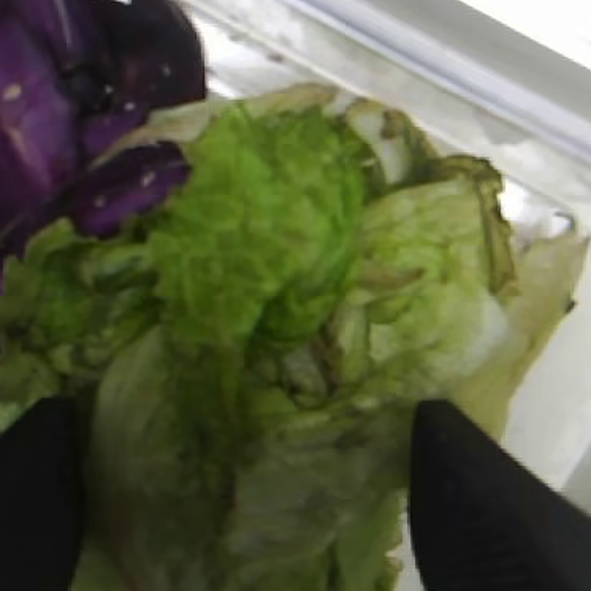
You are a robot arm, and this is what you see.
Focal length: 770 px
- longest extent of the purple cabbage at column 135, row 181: 20 millimetres
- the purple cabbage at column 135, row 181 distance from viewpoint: 121 millimetres
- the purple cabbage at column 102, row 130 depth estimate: 125 millimetres
